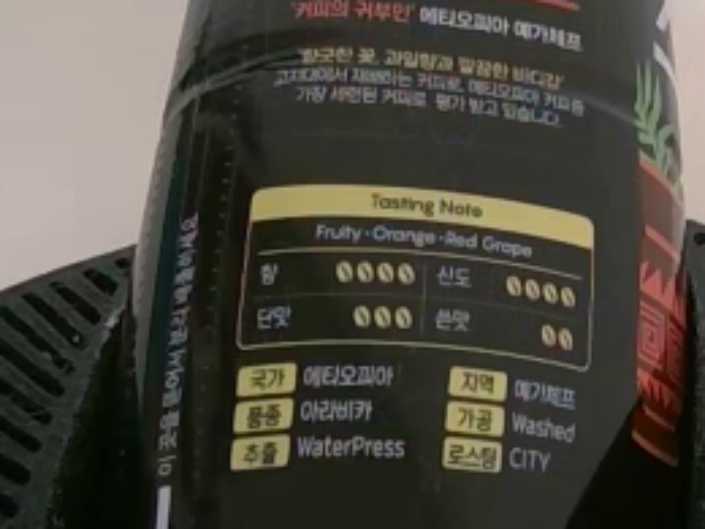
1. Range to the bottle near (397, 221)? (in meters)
Approximately 0.094 meters.
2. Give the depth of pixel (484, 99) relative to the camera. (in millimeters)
It's about 99 millimeters away.
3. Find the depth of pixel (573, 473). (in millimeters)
89 millimeters.
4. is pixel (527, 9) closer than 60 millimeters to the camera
nope
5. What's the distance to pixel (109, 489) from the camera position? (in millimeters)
100 millimeters, roughly.
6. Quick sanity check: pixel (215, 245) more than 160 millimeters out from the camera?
nope
